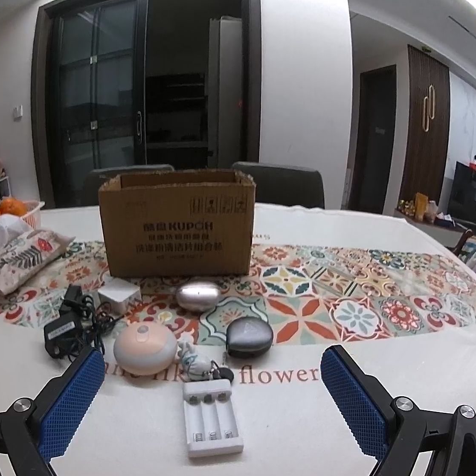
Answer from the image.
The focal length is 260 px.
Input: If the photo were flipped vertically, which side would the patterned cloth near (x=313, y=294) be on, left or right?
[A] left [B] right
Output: [B]
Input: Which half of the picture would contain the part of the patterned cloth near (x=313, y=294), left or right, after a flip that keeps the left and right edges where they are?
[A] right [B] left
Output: [A]
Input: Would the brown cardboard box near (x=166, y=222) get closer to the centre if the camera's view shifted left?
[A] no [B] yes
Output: [B]
